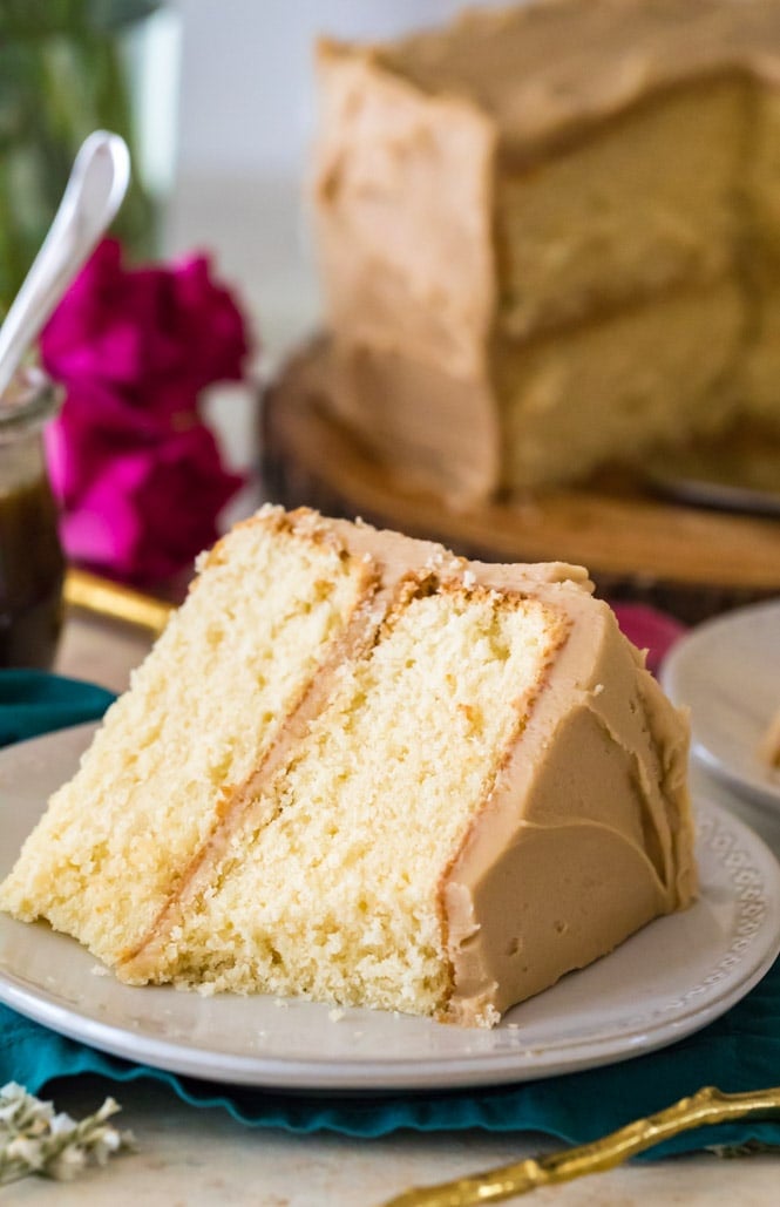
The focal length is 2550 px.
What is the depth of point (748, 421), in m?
0.946
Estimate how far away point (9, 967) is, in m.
0.487
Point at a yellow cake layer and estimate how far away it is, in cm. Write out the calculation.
Location: (370, 815)
Endpoints: (257, 989), (510, 601)
Size in pixels = √((510 - 257)² + (989 - 601)²) = 463 px
Actual size ≈ 9.1 cm
Depth = focal length × actual size / size in pixels = 2550 × 9.1 / 463 = 50.1 cm
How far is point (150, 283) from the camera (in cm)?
72.3
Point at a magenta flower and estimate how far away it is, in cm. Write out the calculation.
Location: (140, 412)
Endpoints: (133, 578), (146, 266)
Size in pixels = √((146 - 133)² + (578 - 266)²) = 312 px
Actual size ≈ 8.7 cm
Depth = focal length × actual size / size in pixels = 2550 × 8.7 / 312 = 71.1 cm
